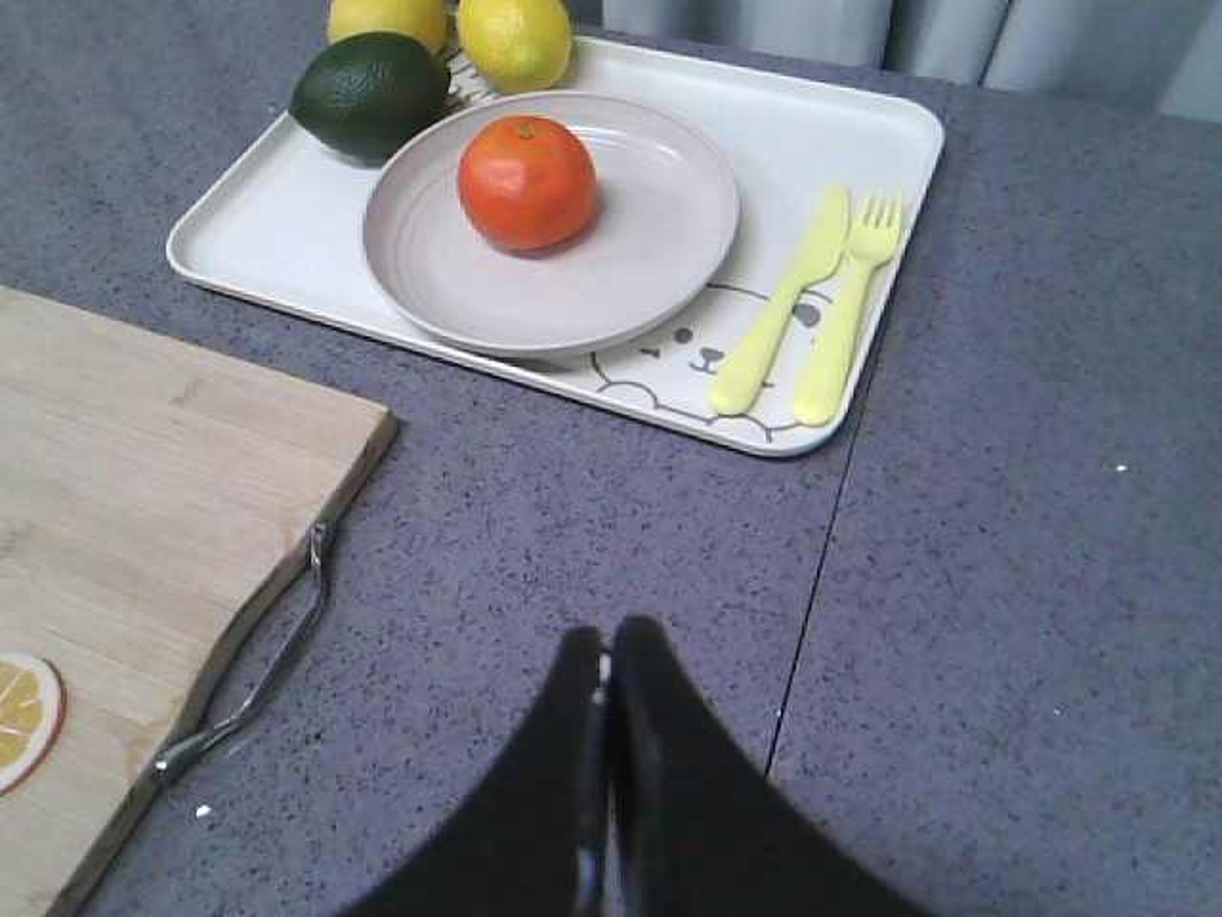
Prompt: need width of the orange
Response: The true width of the orange is 69 millimeters.

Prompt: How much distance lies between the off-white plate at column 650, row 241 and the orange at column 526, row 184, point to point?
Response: The distance of the off-white plate from the orange is about 79 millimeters.

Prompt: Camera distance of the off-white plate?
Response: The range from the camera to the off-white plate is 508 millimeters.

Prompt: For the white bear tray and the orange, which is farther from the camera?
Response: Out of the white bear tray and the orange, the one further from the camera is the white bear tray.

